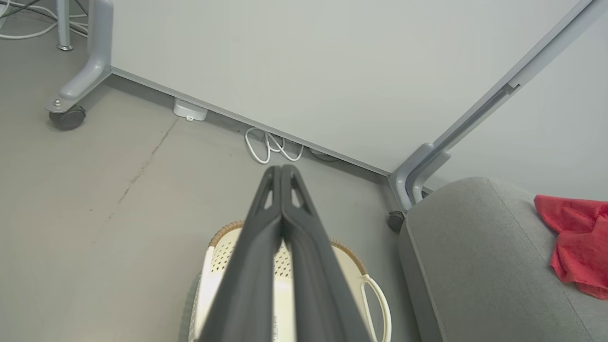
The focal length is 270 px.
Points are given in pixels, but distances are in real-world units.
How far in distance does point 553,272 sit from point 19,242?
2.814ft

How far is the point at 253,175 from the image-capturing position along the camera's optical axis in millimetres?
731

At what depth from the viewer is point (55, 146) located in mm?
512

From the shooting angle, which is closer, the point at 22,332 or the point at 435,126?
the point at 22,332

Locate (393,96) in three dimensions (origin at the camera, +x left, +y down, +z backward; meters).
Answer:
(-0.245, -0.205, -0.729)

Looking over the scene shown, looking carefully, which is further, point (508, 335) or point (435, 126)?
point (435, 126)

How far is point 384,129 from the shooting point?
810 mm

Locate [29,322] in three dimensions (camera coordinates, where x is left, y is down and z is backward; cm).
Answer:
(38.4, 21.4, -34.2)

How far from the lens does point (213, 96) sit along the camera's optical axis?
0.704 m

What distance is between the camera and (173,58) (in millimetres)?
626

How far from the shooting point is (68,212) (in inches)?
17.83

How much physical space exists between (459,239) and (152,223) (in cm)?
62.5

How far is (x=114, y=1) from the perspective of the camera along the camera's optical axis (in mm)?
529

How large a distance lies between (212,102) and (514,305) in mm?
768

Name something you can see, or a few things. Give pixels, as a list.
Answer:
- basket (377, 305)

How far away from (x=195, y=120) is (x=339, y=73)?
432mm

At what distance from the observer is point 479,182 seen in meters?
0.613

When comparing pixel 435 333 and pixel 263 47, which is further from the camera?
pixel 263 47
